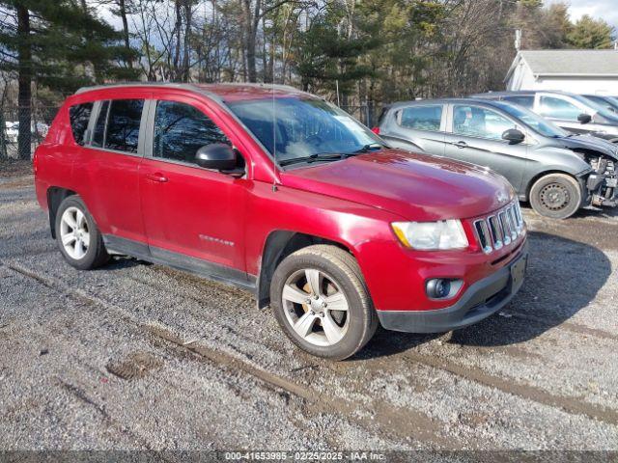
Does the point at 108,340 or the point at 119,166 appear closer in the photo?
the point at 108,340

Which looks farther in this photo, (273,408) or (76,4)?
(76,4)

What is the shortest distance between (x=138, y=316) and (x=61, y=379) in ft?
3.15

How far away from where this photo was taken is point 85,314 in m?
4.21

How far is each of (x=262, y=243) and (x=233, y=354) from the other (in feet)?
2.60

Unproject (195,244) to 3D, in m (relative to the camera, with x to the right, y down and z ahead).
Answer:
(-0.90, 0.10, 4.09)

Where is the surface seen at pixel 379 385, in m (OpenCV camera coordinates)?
(0.44, 0.95, 3.17)

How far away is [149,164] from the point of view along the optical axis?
4254mm

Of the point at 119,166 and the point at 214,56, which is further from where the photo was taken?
the point at 214,56

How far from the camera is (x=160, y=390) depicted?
313cm

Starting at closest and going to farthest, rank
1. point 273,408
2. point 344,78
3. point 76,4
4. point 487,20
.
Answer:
point 273,408
point 76,4
point 344,78
point 487,20

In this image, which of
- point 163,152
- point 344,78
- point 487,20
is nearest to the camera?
point 163,152

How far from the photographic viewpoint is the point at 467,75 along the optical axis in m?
40.2

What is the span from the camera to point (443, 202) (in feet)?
10.6

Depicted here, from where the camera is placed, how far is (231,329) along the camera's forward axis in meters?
3.94

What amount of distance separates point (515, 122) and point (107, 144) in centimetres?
593

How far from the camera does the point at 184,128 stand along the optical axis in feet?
13.6

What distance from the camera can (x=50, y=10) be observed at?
48.1 feet

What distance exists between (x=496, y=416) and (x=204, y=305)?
2501 millimetres

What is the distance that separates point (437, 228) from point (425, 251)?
0.55 ft

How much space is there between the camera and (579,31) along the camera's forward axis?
195 ft

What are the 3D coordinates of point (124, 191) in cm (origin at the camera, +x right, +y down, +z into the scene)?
(-161, -35, 448)

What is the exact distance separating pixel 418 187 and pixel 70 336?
2.75m
